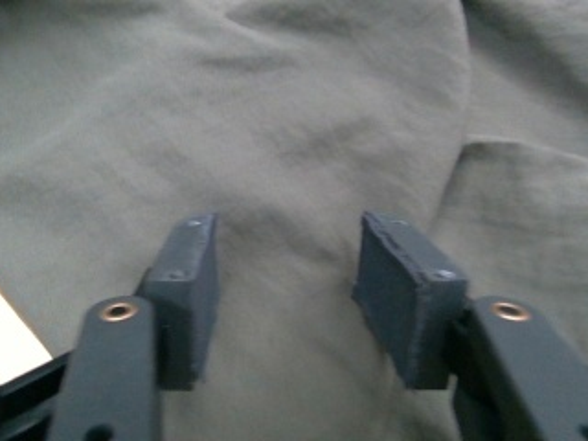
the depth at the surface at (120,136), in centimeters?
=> around 14.0 cm
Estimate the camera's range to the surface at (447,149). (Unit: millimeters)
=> around 124 mm
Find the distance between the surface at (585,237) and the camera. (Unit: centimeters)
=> around 12.3 cm
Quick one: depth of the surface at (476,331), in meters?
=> around 0.068 m
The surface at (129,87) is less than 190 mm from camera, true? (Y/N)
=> Y
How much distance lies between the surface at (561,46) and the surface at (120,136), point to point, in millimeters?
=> around 159 mm
